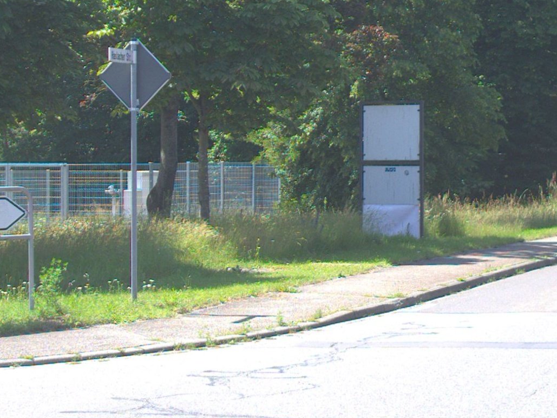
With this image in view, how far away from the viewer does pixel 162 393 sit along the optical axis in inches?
503

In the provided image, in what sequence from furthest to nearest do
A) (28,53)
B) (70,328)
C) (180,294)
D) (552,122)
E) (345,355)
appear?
1. (552,122)
2. (28,53)
3. (180,294)
4. (70,328)
5. (345,355)

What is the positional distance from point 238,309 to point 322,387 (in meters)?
6.85

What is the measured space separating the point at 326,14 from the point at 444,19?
1981cm

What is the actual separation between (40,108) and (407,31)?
23587 millimetres

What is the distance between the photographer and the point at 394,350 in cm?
1614

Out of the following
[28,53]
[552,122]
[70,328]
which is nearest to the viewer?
[70,328]

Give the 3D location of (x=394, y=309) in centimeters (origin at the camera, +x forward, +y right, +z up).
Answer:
(2059, 129, -111)

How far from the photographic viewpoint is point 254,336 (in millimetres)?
17583

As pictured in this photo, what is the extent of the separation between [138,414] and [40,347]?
16.1 ft

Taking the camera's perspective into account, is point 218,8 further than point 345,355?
Yes

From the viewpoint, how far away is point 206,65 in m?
30.2

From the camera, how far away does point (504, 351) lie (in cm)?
1577

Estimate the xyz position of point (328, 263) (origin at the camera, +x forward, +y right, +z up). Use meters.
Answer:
(26.79, 0.73, -0.78)

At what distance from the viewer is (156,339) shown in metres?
17.1

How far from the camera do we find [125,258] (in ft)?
78.6

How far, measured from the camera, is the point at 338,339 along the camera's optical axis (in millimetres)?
17454

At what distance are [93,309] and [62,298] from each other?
352mm

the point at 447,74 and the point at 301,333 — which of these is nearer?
the point at 301,333

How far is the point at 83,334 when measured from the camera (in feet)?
57.1

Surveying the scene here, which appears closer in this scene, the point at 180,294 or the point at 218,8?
the point at 180,294

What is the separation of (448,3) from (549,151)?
25.3m

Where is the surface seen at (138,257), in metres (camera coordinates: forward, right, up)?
(24.77, -1.86, -0.64)
